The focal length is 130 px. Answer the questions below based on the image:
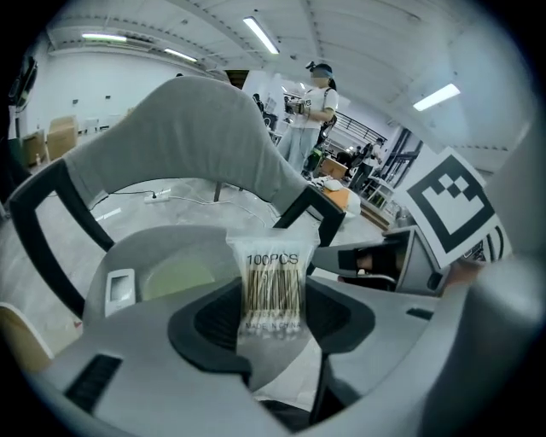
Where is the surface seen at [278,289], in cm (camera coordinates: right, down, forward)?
(0.5, 5.3, 8.6)

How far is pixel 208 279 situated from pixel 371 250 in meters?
0.264

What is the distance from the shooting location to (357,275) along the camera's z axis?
0.105m

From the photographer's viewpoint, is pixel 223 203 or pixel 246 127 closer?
pixel 246 127

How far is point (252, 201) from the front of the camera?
4.651 ft

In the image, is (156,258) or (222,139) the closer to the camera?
(156,258)

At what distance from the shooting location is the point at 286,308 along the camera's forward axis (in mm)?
80

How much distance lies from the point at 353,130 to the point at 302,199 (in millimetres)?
7396

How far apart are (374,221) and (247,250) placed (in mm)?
4173

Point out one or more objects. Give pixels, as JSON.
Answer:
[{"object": "person", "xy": [311, 120]}]

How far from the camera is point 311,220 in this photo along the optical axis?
1.577 m

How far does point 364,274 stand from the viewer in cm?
10.2

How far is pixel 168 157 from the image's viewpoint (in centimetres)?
25.6

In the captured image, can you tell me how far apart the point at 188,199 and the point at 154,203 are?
289 millimetres

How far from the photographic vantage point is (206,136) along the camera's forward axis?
28.8 centimetres

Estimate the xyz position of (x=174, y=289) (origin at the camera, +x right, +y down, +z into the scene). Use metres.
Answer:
(-0.173, 0.131, 0.179)

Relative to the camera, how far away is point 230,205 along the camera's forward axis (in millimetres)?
1220

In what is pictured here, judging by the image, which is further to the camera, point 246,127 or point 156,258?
point 246,127
